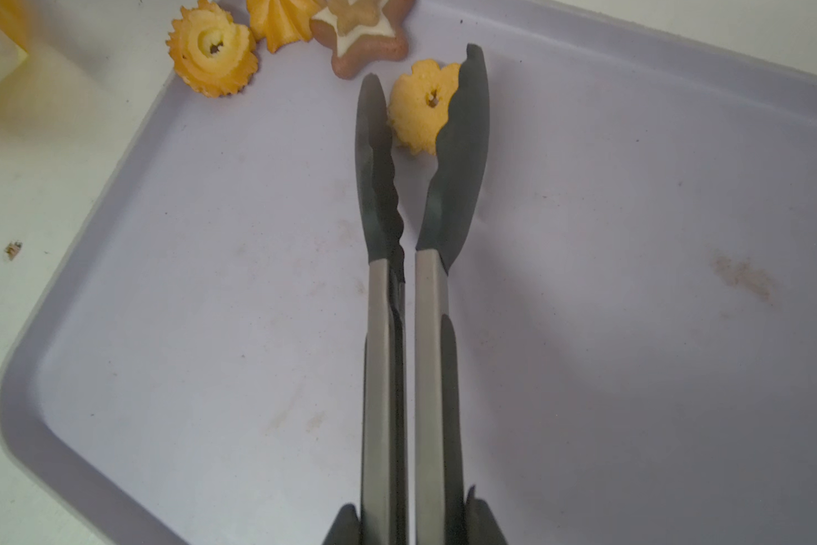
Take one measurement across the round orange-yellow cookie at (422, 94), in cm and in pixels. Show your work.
Real span ≈ 3.9 cm
Edges: (406, 146), (433, 60)
Apparent span = √((433 - 406)² + (146 - 60)²) = 90 px
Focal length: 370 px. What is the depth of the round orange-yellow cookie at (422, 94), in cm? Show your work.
Depth = focal length × real span / apparent span = 370 × 3.9 / 90 = 16.0 cm
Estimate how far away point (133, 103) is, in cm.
21.2
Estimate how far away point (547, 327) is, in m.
0.151
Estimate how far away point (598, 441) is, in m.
0.139
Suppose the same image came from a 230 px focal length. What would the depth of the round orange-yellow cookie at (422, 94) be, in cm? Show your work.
Depth = focal length × real span / apparent span = 230 × 3.9 / 90 = 10.0 cm
